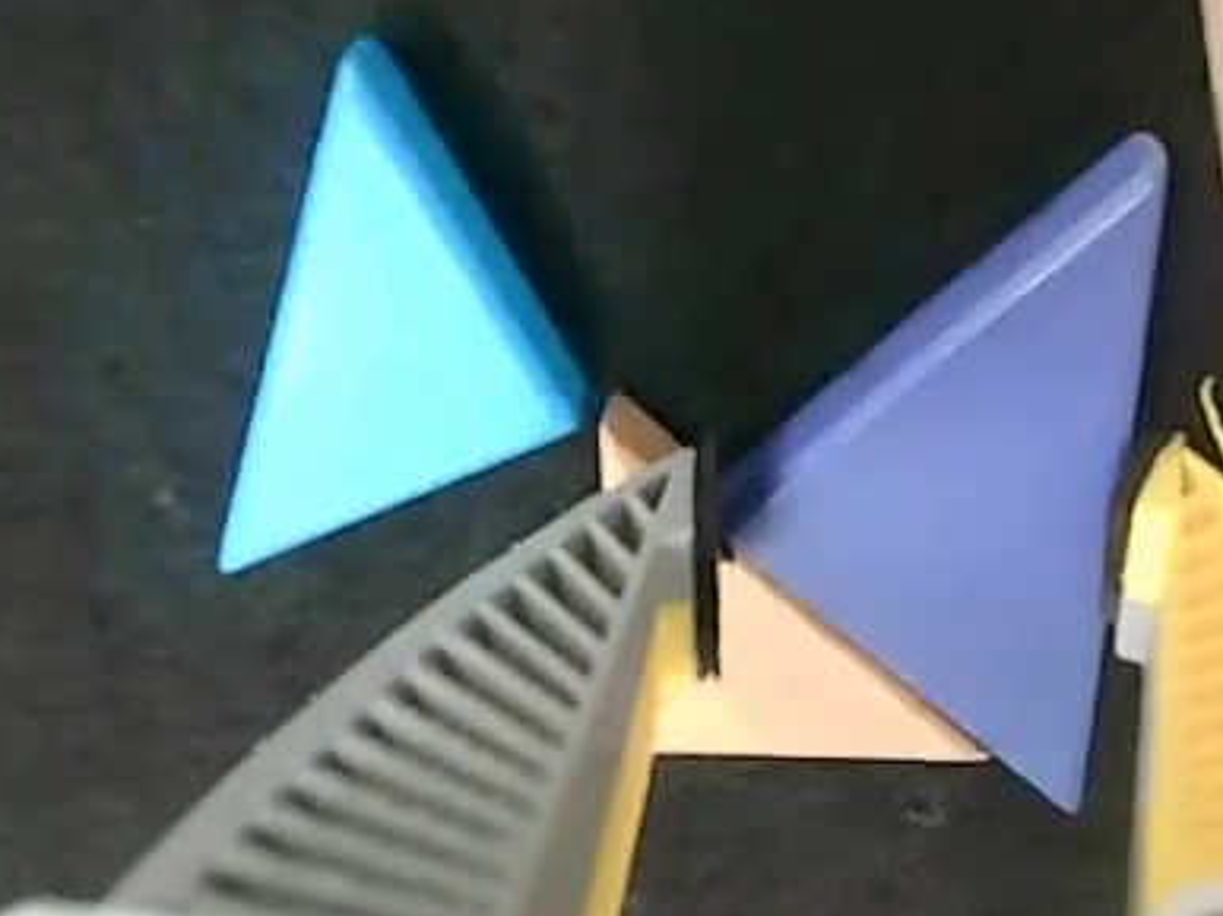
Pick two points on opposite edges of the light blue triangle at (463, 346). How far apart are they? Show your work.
True size ≈ 2.4 cm
Endpoints: (279, 301), (584, 376)
Apparent size = √((584 - 279)² + (376 - 301)²) = 314 px
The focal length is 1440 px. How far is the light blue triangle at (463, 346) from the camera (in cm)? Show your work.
Distance from the camera = focal length · true size / apparent size = 1440 · 2.4 / 314 = 11.0 cm
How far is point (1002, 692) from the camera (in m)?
0.128
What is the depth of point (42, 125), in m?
0.110
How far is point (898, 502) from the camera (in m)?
0.119
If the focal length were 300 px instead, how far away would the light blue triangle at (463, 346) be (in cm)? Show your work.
Distance from the camera = focal length · true size / apparent size = 300 · 2.4 / 314 = 2.3 cm
